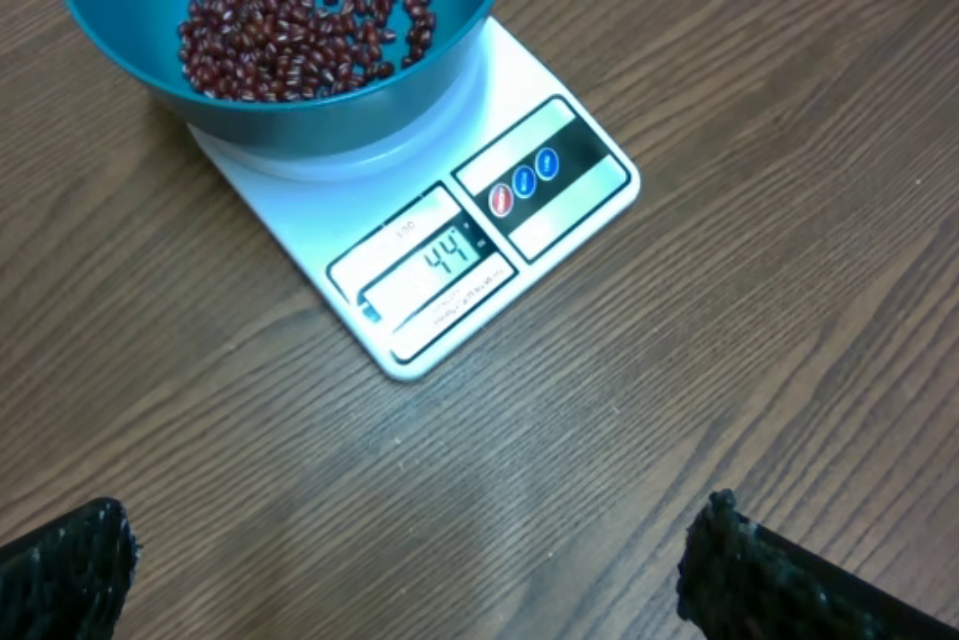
Hey, how wide's the display @ (438,262) (cm)? Digits only.
2.0

From end to end, how long is the display @ (438,262) (cm)? Digits only.
5.2

Along the viewing direction, how far away is the blue bowl (cm)? Digits only.
20.5

Find the depth of the display @ (438,262). I need it in cm. Digits only.
25.9

